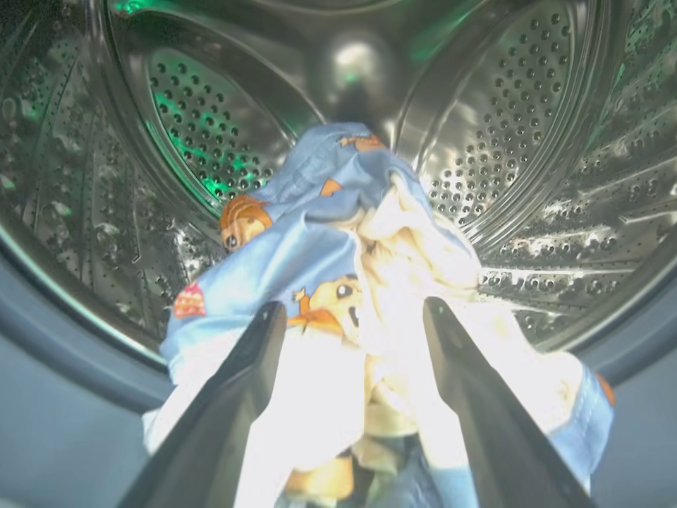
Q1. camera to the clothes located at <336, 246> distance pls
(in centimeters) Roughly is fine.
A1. Approximately 14 centimetres

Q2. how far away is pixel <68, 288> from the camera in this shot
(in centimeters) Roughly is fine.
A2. Approximately 17 centimetres

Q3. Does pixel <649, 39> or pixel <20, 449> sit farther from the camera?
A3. Pixel <649, 39>

